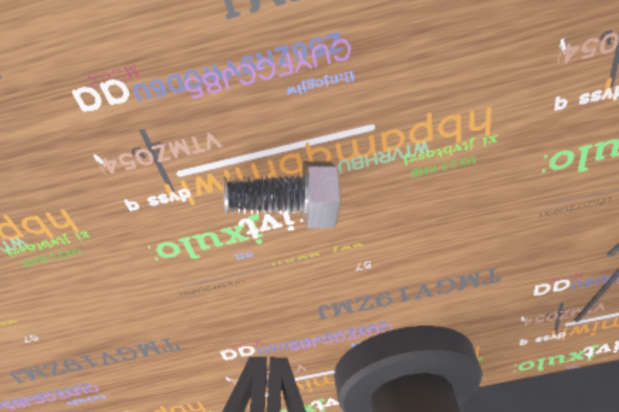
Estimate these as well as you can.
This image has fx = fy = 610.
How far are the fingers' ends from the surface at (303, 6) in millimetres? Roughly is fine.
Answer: 123
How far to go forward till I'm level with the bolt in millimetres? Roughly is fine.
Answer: 104
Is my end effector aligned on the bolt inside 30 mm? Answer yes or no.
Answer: yes
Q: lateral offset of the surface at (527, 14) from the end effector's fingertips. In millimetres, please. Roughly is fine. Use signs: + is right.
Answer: +86
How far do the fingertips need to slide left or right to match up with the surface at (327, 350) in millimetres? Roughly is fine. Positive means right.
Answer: +26
